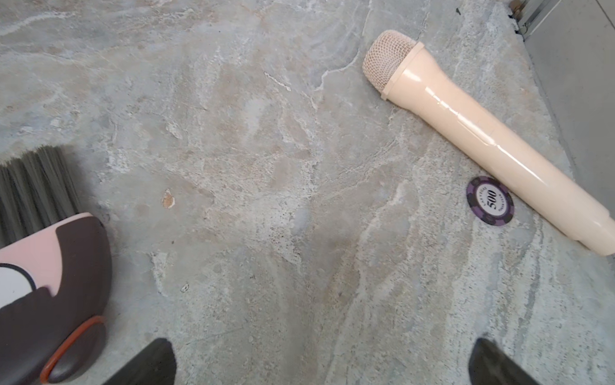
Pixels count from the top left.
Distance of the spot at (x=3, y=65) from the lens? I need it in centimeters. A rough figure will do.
22 cm or so.
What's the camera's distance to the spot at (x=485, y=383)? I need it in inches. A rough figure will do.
I'd estimate 3 in.
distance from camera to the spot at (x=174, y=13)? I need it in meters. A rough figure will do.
Around 0.27 m.
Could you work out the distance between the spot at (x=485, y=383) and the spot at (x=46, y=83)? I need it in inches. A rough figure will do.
Looks like 12 in.
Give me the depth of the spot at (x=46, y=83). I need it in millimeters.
The spot at (x=46, y=83) sits about 221 mm away.
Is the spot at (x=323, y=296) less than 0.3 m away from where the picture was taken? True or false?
true
